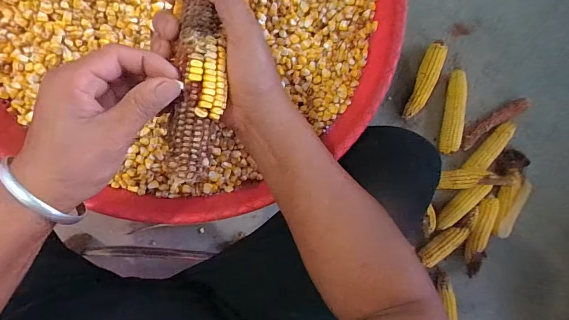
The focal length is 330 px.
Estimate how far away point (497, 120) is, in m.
0.797
